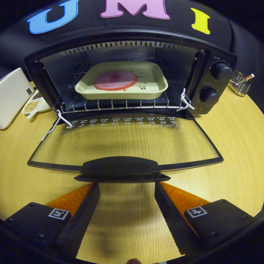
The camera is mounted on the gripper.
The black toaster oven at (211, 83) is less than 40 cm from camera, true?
Yes.
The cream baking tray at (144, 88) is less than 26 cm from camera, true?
Yes.
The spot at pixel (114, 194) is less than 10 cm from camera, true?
No.
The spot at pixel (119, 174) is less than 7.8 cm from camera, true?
No.
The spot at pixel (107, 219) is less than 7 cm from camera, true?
No.
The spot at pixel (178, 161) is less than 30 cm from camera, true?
Yes.
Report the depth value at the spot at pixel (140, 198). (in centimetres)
16.3 cm.
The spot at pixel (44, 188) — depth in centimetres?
16.5 cm.
